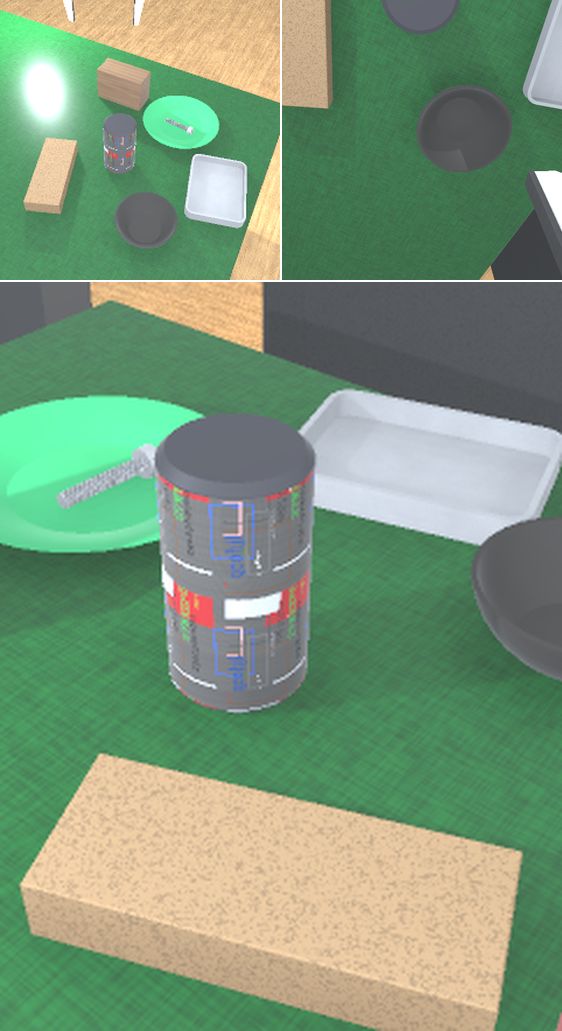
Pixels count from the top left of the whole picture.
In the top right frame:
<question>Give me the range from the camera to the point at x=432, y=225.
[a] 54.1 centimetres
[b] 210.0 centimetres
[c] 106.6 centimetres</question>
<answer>a</answer>
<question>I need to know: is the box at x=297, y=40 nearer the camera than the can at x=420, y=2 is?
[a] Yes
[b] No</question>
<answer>b</answer>
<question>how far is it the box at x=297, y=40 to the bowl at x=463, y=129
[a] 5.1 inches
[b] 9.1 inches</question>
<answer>b</answer>
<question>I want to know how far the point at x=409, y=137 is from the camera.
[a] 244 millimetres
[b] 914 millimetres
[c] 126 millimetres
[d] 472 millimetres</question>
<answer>d</answer>
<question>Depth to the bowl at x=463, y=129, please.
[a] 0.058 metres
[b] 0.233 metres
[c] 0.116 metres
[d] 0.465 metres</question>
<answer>d</answer>
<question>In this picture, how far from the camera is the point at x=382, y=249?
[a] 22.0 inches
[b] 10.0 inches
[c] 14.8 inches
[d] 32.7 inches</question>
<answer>a</answer>
